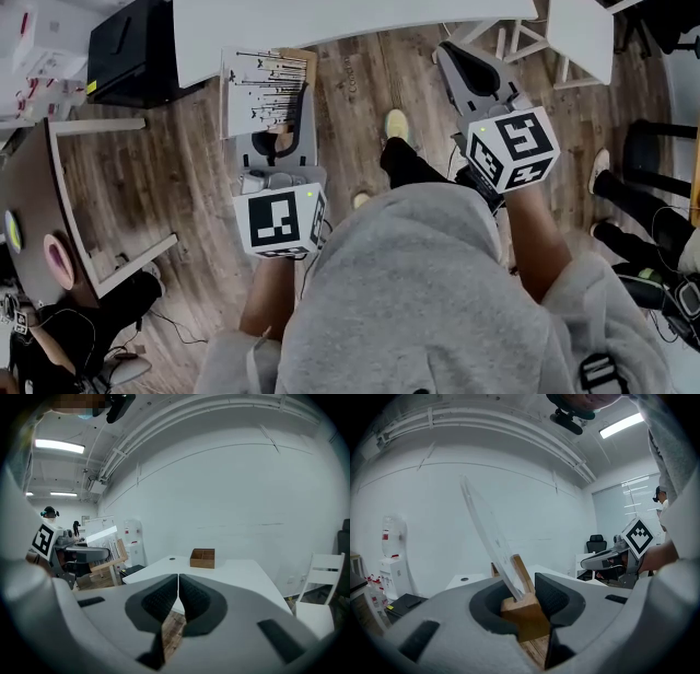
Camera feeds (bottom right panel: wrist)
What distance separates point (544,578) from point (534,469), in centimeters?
about 174.3 centimeters
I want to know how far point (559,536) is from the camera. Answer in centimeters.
about 143.6 centimeters
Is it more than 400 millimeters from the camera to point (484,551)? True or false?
true
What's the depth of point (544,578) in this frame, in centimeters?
about 9.2 centimeters
